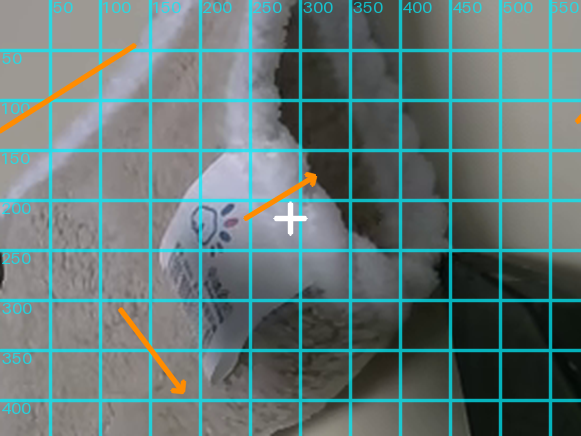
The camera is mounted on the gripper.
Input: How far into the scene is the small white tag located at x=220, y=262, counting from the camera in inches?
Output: about 5.3 in
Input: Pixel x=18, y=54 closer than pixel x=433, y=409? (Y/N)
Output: N
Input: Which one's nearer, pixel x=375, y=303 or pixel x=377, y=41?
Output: pixel x=375, y=303
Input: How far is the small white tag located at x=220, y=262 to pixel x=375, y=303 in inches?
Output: about 1.0 in
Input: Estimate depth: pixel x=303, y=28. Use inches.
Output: about 6.3 in
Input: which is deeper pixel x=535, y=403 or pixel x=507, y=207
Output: pixel x=507, y=207
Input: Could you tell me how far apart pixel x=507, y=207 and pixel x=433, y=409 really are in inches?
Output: about 1.2 in
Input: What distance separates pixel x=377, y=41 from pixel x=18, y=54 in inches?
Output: about 9.0 in
